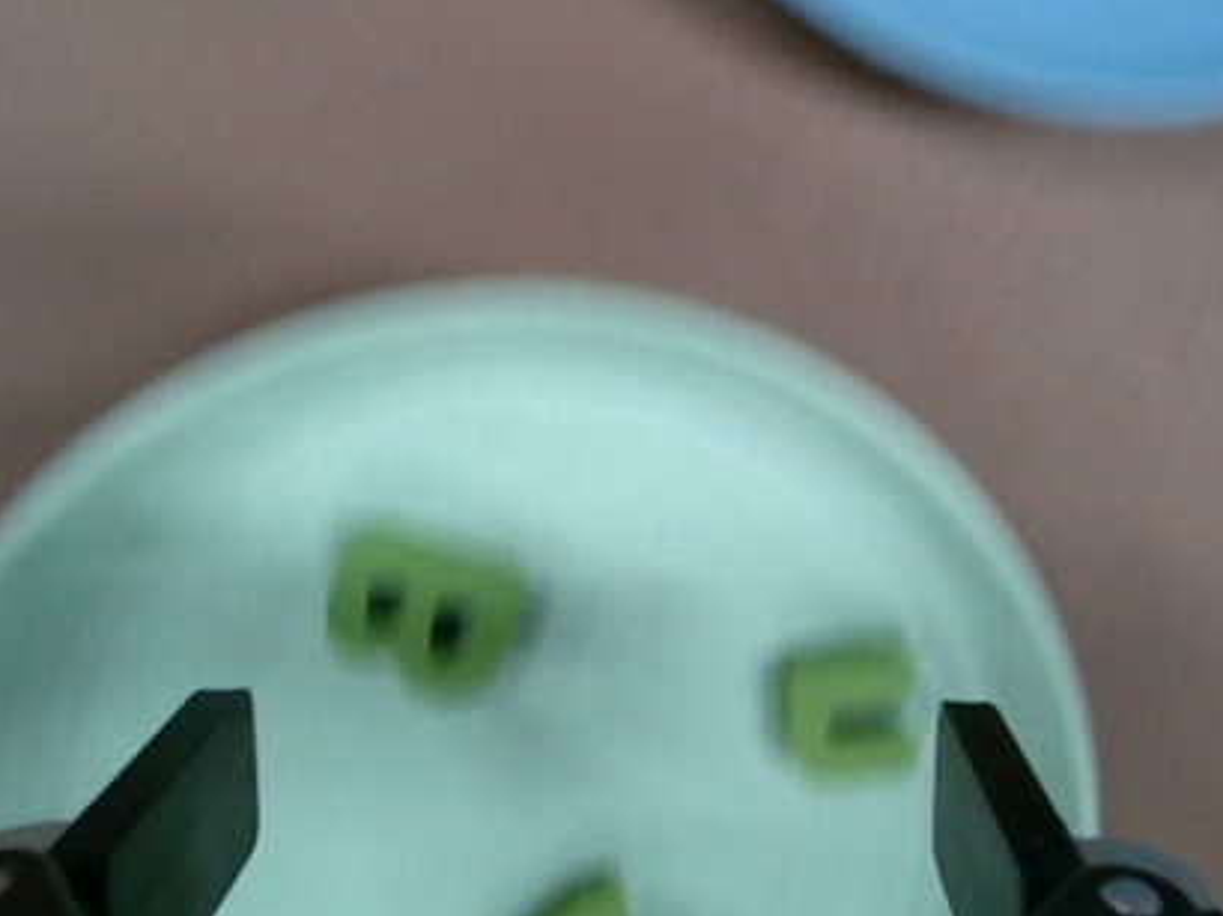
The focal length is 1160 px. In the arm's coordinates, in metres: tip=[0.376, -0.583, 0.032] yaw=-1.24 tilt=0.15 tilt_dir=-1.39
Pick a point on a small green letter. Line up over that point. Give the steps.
Small green letter: pixel (419, 601)
Where the gripper would land: (580, 651)
Gap right in the image ≈ -0.026 m
Gap up in the image ≈ 0.013 m
Image right, in the arm's axes = (cos(yaw), sin(yaw)) = (cos(-1.24), sin(-1.24)) = (0.325, -0.946)
Image up, in the arm's axes = (-sin(yaw), cos(yaw)) = (0.946, 0.325)
Move = gap right · image right + gap up · image up = -0.026 · (0.325, -0.946) + 0.013 · (0.946, 0.325) = (0.004, 0.029) m
Goal = tip + move = (0.376, -0.583) + (0.004, 0.029) = (0.380, -0.554) m
Length of the move = √(0.004² + 0.029²) = 0.029 m
Lined up already (within 0.02 m)? 0.029 ≥ 0.02, so no
